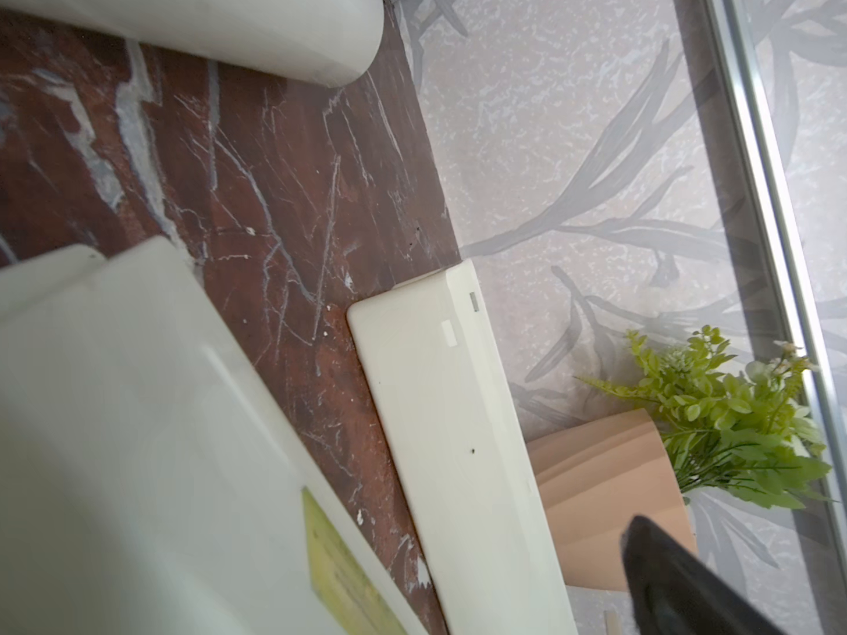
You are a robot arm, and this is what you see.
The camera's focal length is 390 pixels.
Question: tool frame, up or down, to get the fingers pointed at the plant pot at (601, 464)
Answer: down

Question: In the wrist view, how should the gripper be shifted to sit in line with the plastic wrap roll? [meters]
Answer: 0.05 left, 0.11 up

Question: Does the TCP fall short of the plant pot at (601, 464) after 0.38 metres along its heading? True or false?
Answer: False.

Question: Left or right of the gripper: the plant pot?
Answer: right

